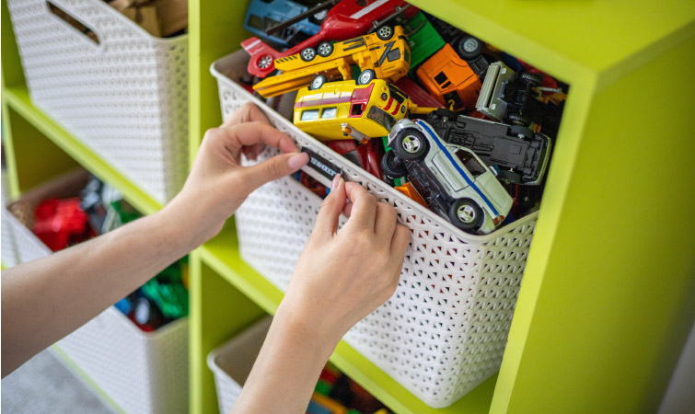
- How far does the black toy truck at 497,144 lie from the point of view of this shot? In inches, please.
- Close to 36 inches.
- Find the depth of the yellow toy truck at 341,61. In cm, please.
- About 98 centimetres.
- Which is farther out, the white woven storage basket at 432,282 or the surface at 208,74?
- The surface at 208,74 lies farther out.
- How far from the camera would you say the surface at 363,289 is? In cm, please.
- It's about 92 centimetres away.
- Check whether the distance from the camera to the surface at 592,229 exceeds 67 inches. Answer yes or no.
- No
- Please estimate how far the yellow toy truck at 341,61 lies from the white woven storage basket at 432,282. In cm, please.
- Looks like 22 centimetres.
